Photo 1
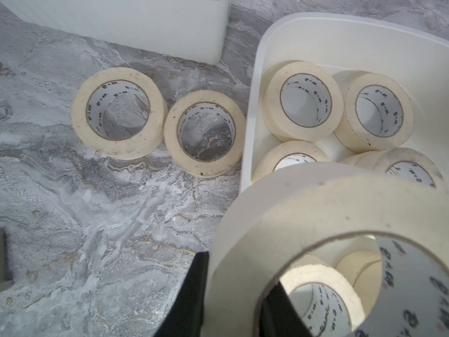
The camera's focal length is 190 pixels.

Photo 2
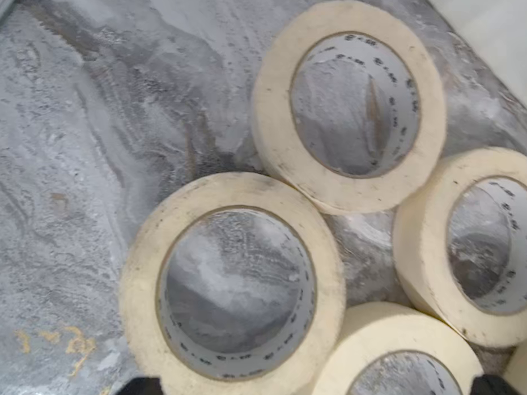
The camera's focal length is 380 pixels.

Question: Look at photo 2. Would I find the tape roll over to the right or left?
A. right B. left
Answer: A

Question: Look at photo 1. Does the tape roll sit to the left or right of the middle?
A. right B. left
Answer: B

